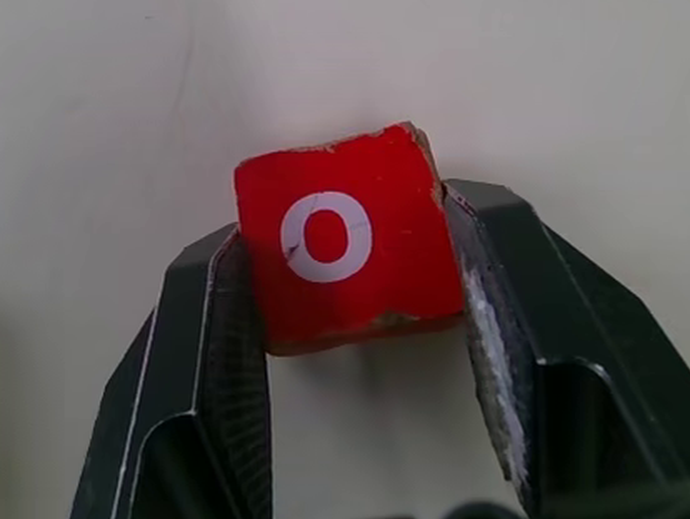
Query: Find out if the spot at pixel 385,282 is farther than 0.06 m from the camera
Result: Yes
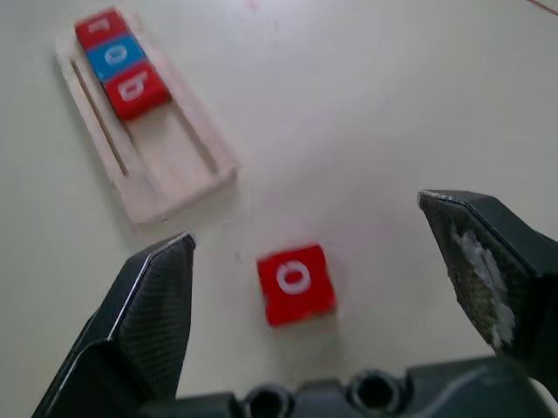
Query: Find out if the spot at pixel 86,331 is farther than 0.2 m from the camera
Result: No
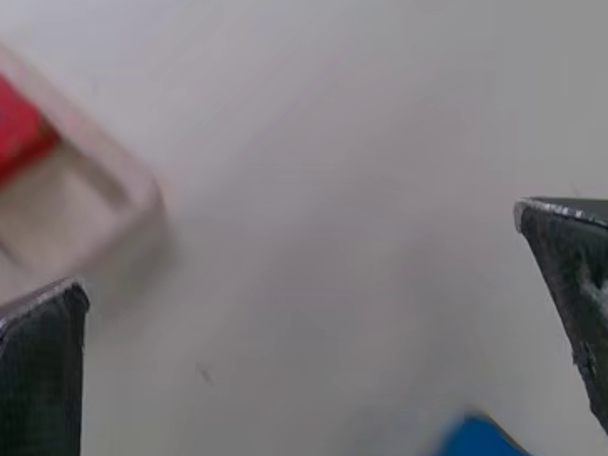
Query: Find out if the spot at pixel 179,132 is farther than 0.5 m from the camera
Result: No
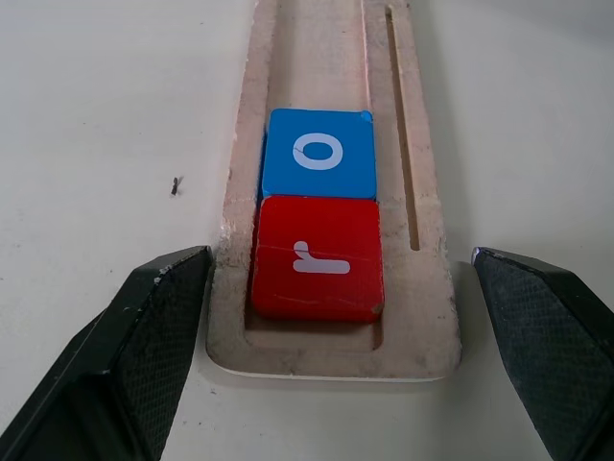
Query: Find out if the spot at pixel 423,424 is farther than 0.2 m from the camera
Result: No
